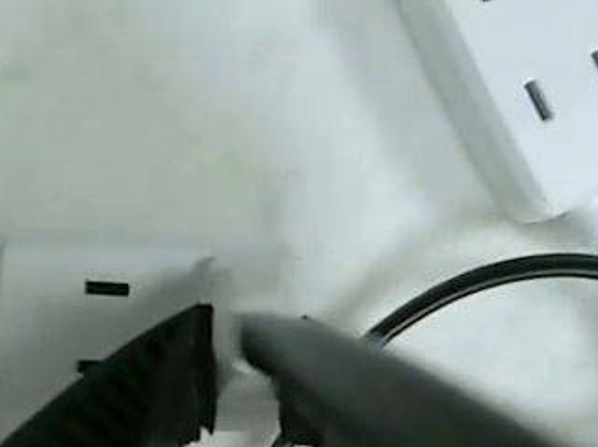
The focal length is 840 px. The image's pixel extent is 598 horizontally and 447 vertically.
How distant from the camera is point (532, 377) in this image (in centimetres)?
15.1

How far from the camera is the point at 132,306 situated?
13.5 cm

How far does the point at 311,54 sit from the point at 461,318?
5.5cm

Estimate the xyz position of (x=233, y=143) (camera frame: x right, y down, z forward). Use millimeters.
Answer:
(-12, -14, 152)

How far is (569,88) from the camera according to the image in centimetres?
14.2

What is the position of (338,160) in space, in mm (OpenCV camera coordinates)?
(7, -11, 153)

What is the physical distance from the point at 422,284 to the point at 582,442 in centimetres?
3.9

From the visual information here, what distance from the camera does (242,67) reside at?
15.4cm

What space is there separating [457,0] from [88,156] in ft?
0.227

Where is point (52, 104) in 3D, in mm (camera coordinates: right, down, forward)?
(-45, -22, 152)

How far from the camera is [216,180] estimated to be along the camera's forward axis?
15.1 centimetres

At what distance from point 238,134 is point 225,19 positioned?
22 millimetres

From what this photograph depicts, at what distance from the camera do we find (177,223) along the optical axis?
15.0cm

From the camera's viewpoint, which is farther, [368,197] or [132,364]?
[368,197]

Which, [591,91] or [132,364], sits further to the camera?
[591,91]

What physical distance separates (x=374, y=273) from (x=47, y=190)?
6.0 centimetres

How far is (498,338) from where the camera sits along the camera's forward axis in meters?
0.151

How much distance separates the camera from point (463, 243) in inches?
6.01

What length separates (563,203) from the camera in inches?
5.63

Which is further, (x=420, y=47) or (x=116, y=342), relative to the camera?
(x=420, y=47)
